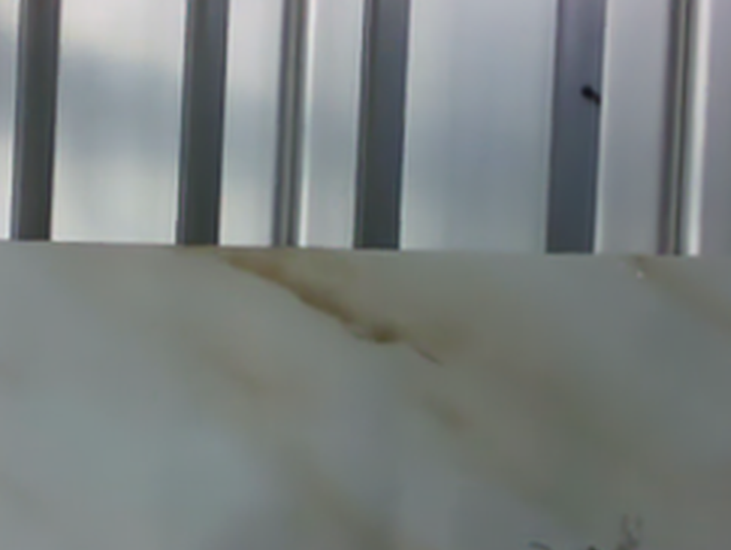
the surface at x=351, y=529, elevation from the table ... 0 inches
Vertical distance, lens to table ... 11 inches
